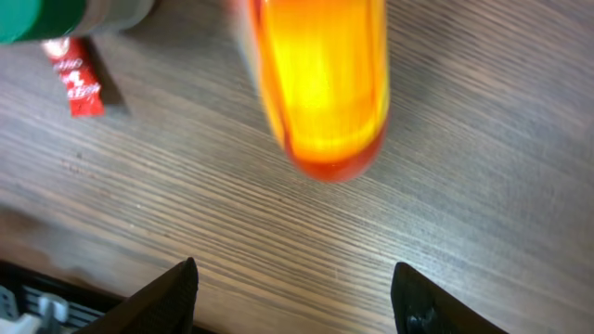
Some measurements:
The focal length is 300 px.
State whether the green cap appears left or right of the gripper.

Left.

